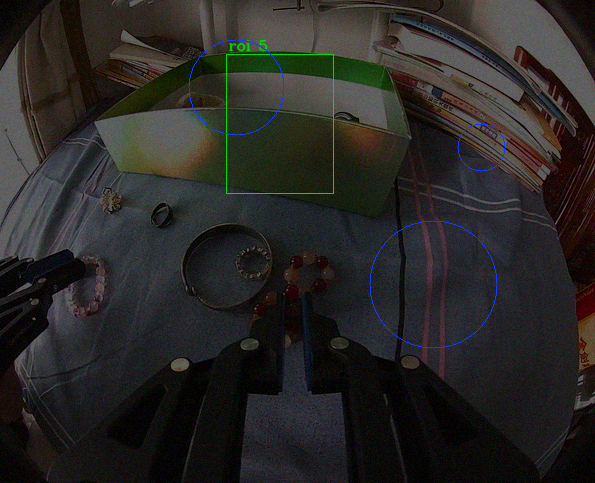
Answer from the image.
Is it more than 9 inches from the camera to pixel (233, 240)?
nope
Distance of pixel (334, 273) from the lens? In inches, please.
5.5
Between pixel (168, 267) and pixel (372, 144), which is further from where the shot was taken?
pixel (168, 267)
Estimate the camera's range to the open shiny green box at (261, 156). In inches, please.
5.6
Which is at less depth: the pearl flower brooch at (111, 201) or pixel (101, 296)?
pixel (101, 296)
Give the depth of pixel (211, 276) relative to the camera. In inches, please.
5.5
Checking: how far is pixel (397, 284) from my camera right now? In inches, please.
5.3
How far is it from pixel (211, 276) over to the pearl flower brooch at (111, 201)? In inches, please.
5.3
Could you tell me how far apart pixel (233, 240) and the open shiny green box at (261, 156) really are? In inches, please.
2.3
